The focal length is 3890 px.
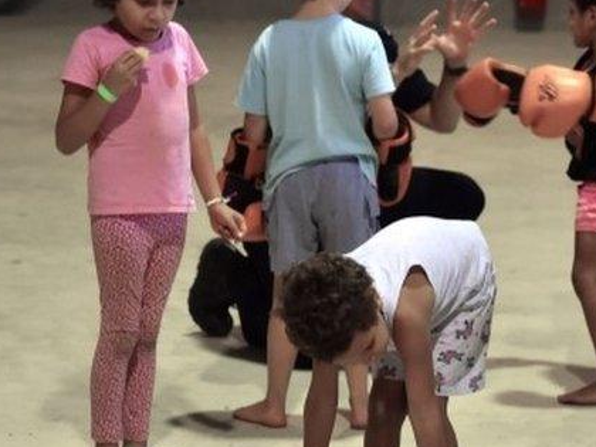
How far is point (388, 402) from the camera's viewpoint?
786cm

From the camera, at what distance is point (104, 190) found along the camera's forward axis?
849cm

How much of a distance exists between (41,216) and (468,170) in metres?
2.55

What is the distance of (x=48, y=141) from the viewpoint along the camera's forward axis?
16.9 m

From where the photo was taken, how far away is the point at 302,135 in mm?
9014

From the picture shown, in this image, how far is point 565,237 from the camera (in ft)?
44.9

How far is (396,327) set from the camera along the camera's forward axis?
7289 mm

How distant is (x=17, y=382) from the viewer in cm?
1029

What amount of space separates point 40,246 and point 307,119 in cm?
430

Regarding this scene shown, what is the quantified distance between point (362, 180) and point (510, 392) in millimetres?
1355

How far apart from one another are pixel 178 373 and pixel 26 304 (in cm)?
131

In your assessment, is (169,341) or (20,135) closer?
(169,341)

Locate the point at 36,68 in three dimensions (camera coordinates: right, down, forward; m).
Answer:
(-1.40, -0.83, 20.87)

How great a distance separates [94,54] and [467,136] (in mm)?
9232

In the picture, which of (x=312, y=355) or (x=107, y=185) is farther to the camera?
(x=107, y=185)

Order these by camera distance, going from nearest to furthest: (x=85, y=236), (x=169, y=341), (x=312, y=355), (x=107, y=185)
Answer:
(x=312, y=355) < (x=107, y=185) < (x=169, y=341) < (x=85, y=236)

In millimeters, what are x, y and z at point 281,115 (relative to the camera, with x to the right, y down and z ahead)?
(-38, -251, 9059)

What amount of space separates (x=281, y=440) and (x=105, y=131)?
1259mm

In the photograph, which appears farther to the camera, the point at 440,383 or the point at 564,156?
the point at 564,156

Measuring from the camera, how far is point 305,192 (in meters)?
9.03

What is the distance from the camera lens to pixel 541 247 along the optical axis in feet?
44.0

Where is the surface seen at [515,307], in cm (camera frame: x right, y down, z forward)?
(67, 26, 1193)

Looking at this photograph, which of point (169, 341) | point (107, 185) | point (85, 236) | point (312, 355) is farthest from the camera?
point (85, 236)
